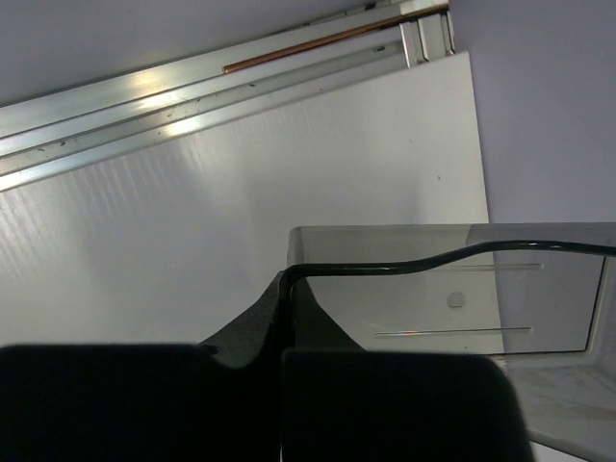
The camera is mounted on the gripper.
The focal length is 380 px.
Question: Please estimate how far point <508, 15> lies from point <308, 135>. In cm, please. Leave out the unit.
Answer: 16.1

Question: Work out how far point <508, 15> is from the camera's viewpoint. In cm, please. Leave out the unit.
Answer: 25.8

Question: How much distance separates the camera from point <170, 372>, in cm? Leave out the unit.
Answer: 3.2

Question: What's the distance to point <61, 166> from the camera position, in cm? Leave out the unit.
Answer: 21.6

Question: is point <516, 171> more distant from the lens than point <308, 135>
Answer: yes

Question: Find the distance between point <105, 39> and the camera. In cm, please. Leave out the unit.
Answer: 20.4

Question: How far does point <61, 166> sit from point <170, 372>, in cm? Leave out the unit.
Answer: 23.1

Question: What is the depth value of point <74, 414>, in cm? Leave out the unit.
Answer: 3.0

